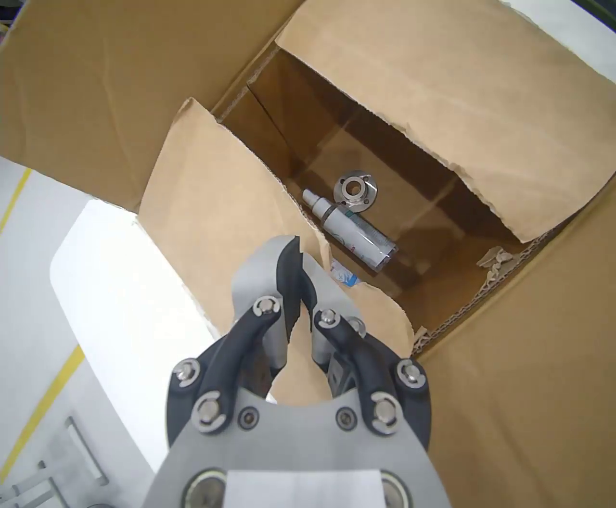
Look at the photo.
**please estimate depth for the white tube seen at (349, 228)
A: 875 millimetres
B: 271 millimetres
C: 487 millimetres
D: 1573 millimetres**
B

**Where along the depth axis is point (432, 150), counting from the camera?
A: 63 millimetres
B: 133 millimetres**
B

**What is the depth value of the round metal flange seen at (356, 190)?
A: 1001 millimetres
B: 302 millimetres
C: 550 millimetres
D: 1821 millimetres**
B

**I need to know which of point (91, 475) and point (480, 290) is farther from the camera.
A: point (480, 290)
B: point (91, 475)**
B

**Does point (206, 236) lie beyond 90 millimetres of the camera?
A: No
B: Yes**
B

